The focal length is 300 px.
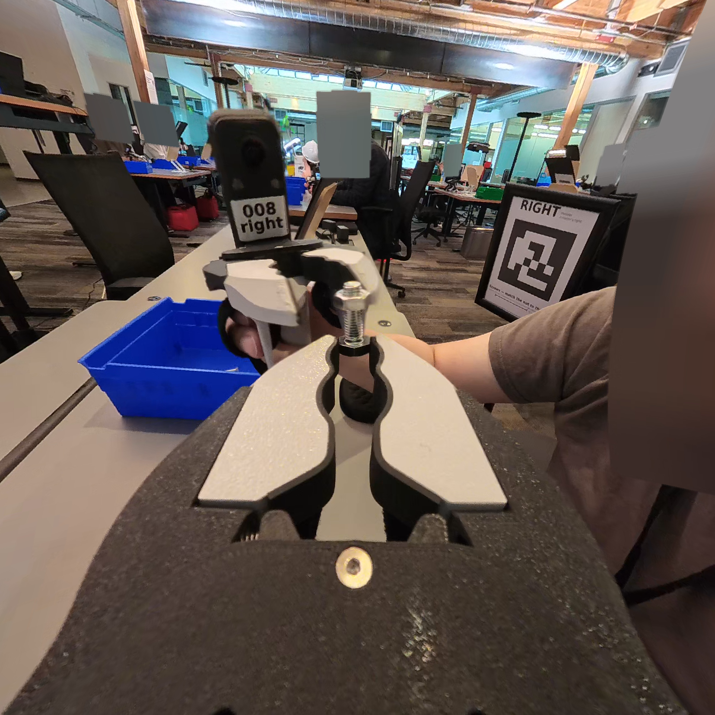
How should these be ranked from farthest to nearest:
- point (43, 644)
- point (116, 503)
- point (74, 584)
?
point (116, 503) > point (74, 584) > point (43, 644)

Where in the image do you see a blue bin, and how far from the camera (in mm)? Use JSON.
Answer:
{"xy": [155, 371], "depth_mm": 371}

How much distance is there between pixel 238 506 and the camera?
62 millimetres

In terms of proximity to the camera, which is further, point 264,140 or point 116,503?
point 116,503

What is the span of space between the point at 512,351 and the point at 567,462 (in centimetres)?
14.2

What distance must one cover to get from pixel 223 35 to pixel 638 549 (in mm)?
6936

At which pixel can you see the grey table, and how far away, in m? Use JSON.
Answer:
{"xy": [58, 503], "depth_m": 0.323}

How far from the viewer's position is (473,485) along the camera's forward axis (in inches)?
2.65

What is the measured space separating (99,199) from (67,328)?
84.7cm

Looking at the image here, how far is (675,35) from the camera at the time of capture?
4.662 m

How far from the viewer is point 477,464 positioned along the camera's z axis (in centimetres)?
7.2

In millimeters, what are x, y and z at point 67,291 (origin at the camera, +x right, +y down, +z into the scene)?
(-2297, -524, 2376)

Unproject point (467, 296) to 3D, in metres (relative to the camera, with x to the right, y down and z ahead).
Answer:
(1.082, -0.595, 2.949)

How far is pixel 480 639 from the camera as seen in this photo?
0.139ft

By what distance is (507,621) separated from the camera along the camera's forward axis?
0.044 metres

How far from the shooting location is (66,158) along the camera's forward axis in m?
1.042

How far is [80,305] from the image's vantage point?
2197 millimetres

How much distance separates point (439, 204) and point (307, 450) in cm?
545.8

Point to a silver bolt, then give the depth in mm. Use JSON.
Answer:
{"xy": [351, 323], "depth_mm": 125}

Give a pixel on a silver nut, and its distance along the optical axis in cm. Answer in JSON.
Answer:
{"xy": [351, 296], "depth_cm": 12.0}

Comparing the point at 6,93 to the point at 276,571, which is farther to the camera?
the point at 6,93
